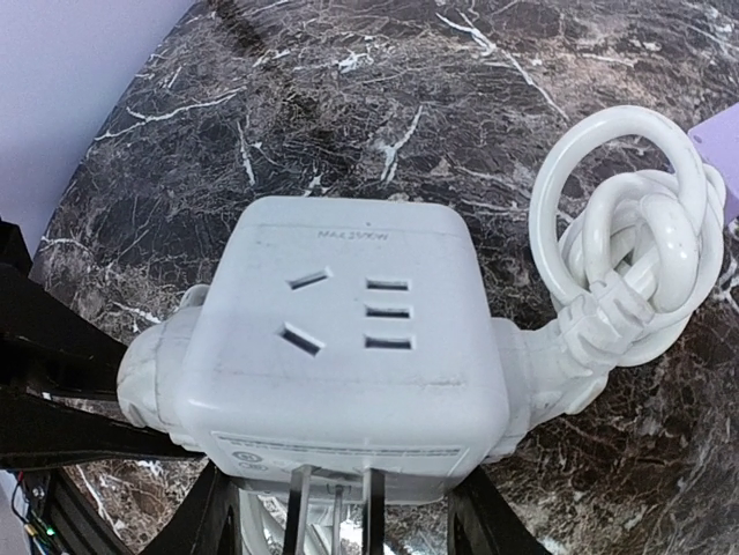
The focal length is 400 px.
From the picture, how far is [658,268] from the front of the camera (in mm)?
63

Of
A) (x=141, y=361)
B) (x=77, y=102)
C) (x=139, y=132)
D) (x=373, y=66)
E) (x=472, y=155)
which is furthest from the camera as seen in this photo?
(x=77, y=102)

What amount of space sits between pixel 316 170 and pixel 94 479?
0.328 meters

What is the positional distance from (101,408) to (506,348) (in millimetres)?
345

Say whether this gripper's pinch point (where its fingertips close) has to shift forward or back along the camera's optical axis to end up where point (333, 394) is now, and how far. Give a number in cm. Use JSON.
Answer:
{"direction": "back", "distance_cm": 3.5}

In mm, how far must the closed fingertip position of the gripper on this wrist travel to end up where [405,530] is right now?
126

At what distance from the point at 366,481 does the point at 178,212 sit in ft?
1.039

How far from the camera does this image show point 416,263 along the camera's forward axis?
76 mm

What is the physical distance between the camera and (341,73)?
1.034ft

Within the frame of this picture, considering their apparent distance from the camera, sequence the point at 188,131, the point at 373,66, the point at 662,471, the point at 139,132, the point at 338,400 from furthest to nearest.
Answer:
1. the point at 139,132
2. the point at 188,131
3. the point at 373,66
4. the point at 662,471
5. the point at 338,400

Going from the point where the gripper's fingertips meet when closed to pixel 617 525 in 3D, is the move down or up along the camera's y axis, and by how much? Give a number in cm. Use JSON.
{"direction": "down", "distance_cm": 7.5}

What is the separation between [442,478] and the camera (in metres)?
0.072

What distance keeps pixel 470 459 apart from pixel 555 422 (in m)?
0.147

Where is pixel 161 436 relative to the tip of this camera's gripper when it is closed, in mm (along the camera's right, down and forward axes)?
(-56, -7, 3)

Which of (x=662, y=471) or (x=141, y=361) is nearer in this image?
(x=141, y=361)

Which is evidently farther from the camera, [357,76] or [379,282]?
[357,76]

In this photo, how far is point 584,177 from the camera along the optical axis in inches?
8.41

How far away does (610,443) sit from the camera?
16.3 centimetres

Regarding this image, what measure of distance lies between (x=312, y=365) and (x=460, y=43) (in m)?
0.319

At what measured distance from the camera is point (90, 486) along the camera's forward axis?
10.43 inches

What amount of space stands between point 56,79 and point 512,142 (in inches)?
23.73

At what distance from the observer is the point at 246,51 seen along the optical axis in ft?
1.268

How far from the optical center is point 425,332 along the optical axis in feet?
0.213

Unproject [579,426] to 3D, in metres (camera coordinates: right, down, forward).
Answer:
(0.113, 0.076, 0.172)

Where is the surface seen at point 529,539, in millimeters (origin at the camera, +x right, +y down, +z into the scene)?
(31, 47, 56)

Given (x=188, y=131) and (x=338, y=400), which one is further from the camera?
(x=188, y=131)

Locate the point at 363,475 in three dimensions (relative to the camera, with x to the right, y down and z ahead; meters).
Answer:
(0.001, 0.038, 0.071)
